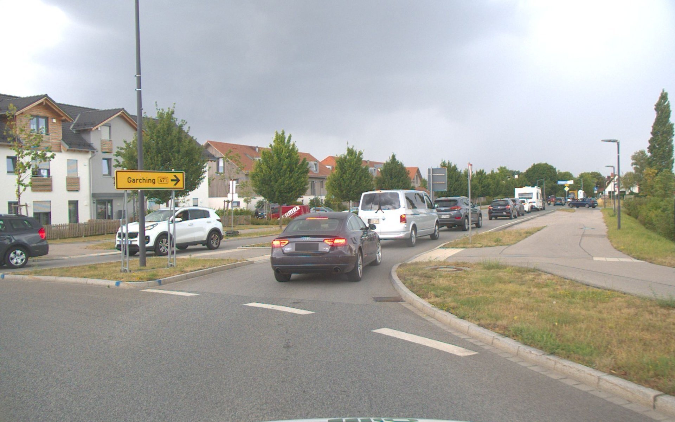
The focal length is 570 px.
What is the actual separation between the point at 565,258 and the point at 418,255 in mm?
3923

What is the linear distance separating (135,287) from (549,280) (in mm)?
8019

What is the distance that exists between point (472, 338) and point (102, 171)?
43.3 metres

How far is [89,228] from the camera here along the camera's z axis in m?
38.8

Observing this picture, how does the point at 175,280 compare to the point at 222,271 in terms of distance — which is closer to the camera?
the point at 175,280

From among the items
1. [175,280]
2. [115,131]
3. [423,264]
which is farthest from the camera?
[115,131]

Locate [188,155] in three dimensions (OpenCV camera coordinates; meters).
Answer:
(-8.38, -2.67, 30.82)

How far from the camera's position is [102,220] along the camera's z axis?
4287 cm

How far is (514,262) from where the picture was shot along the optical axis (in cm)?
1329

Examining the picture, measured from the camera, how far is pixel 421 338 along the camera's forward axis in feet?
21.7

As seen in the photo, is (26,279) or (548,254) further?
(548,254)

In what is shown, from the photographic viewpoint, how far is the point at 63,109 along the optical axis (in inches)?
1597

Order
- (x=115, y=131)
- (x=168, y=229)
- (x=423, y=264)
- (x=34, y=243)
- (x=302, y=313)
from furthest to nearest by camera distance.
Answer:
(x=115, y=131) > (x=168, y=229) > (x=34, y=243) > (x=423, y=264) > (x=302, y=313)

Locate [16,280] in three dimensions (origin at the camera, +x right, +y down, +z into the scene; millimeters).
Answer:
(-7625, 1612, 13265)

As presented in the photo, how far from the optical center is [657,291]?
8814mm

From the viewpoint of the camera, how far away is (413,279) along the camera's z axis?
10.8 metres

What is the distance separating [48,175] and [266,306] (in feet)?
123

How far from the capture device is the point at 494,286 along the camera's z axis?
1004cm

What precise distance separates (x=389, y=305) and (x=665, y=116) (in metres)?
83.4

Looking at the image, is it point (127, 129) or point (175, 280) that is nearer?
point (175, 280)

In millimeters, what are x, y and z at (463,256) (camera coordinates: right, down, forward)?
(3268, 1263, 15372)

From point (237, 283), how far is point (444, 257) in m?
6.02

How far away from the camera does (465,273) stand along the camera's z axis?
1157 cm
